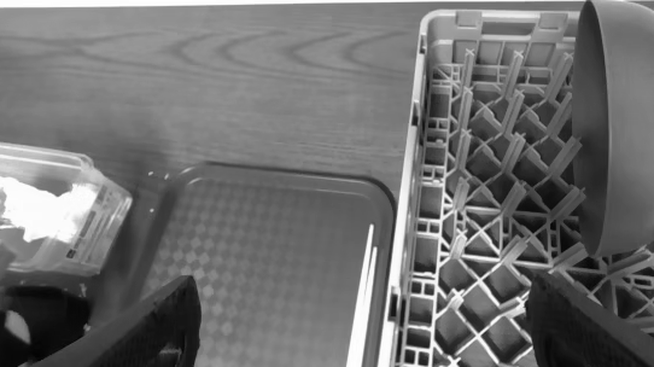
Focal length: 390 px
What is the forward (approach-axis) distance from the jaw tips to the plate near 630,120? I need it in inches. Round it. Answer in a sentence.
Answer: Along the tool axis, the plate near 630,120 sits beyond the tool tip by 6 inches.
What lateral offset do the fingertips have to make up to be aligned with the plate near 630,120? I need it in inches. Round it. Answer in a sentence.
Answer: To be in line with the plate near 630,120, the fingertips should slide 6 inches to the right.
